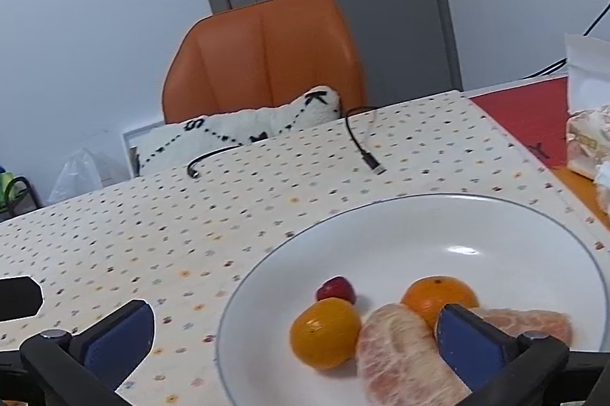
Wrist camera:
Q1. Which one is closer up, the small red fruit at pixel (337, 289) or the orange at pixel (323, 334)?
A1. That's the orange.

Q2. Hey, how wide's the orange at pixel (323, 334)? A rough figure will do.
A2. Just about 4 centimetres.

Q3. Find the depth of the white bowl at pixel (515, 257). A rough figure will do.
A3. It's roughly 26 centimetres from the lens.

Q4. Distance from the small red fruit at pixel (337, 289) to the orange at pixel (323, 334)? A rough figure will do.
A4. Straight line: 5 centimetres.

